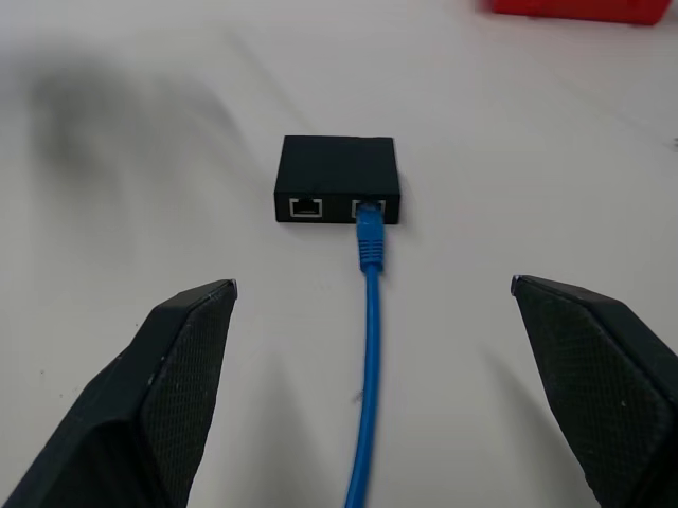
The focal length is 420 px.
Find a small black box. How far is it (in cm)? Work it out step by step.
Position in the image: (328, 174)
Opposite edges: (278, 178), (399, 181)
Size in pixels = √((399 - 278)² + (181 - 178)²) = 121 px
True size ≈ 5.4 cm
Depth = focal length · true size / size in pixels = 420 · 5.4 / 121 = 18.7 cm
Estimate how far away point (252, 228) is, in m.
0.188
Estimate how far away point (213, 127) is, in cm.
23.9
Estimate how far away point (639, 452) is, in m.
0.060
